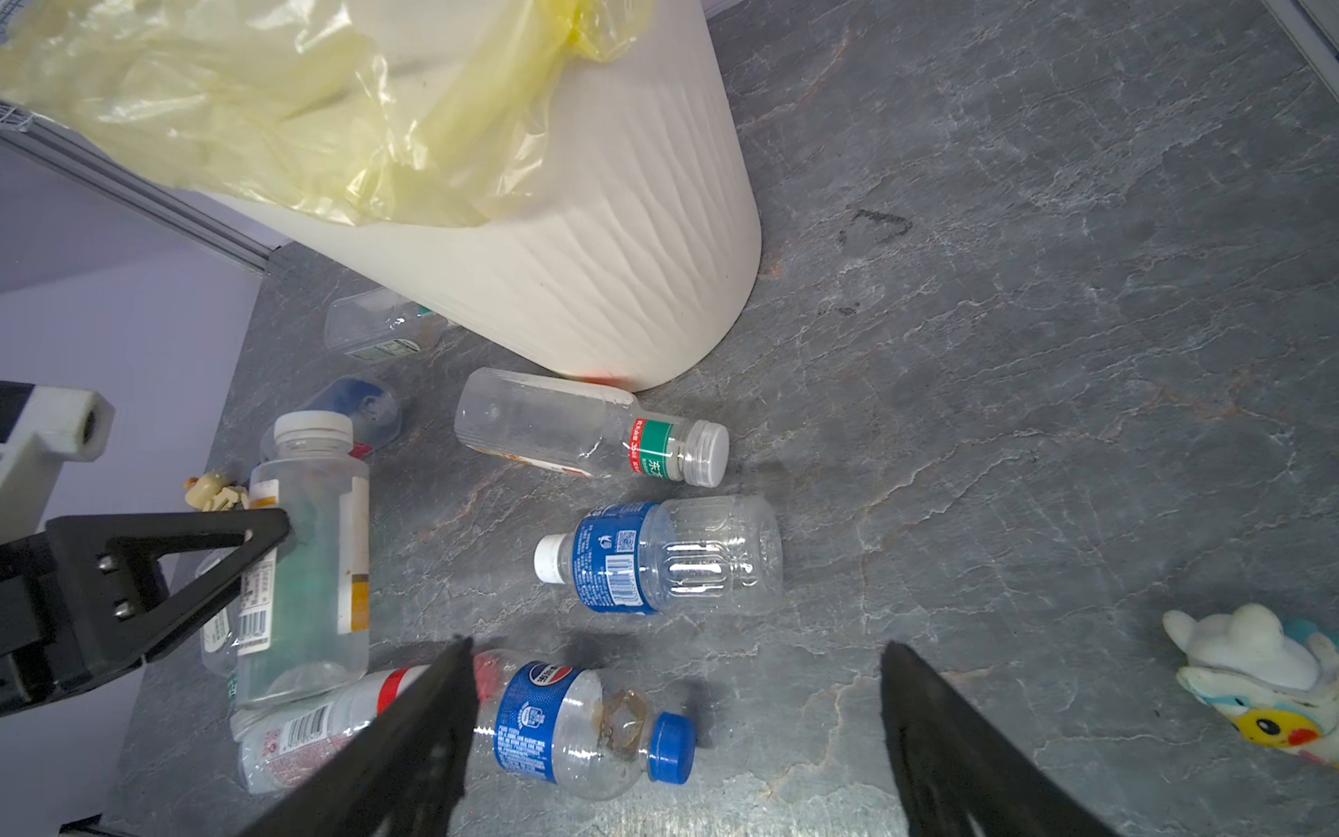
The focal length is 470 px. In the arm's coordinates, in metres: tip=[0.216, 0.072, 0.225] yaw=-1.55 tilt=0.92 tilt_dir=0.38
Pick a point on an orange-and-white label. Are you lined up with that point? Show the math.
Orange-and-white label: at (355, 556)
Where the gripper would land if lowered vertically: (822, 622)
Gap right in the picture ≈ -0.250 m
Gap up in the picture ≈ 0.035 m
Picture right, in the arm's axes = (cos(yaw), sin(yaw)) = (cos(-1.55), sin(-1.55)) = (0.021, -1.000)
Picture up, in the arm's axes = (-sin(yaw), cos(yaw)) = (1.000, 0.021)
Move = gap right × picture right + gap up × picture up = -0.250 × (0.021, -1.000) + 0.035 × (1.000, 0.021) = (0.030, 0.251) m
Goal = tip + move = (0.216, 0.072) + (0.030, 0.251) = (0.246, 0.323) m
Length of the move = √(0.030² + 0.251²) = 0.253 m
Lined up (within 0.02 m)? 0.253 ≥ 0.02, so no
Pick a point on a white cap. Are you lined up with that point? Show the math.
White cap: at (550, 560)
Where the gripper would land if lowered vertically: (822, 622)
Gap right in the picture ≈ -0.166 m
Gap up in the picture ≈ 0.035 m
Picture right, in the arm's axes = (cos(yaw), sin(yaw)) = (cos(-1.55), sin(-1.55)) = (0.021, -1.000)
Picture up, in the arm's axes = (-sin(yaw), cos(yaw)) = (1.000, 0.021)
Move = gap right × picture right + gap up × picture up = -0.166 × (0.021, -1.000) + 0.035 × (1.000, 0.021) = (0.032, 0.167) m
Goal = tip + move = (0.216, 0.072) + (0.032, 0.167) = (0.248, 0.239) m
Length of the move = √(0.032² + 0.167²) = 0.170 m
Lined up (within 0.02 m)? 0.170 ≥ 0.02, so no
